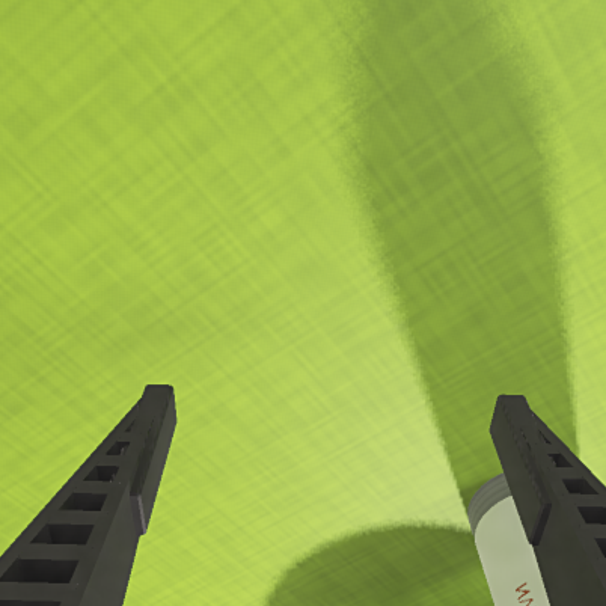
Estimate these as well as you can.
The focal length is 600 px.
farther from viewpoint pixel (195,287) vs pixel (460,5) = pixel (195,287)
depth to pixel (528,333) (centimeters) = 27
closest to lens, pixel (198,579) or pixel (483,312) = pixel (483,312)
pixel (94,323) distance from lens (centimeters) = 27
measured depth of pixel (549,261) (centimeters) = 25
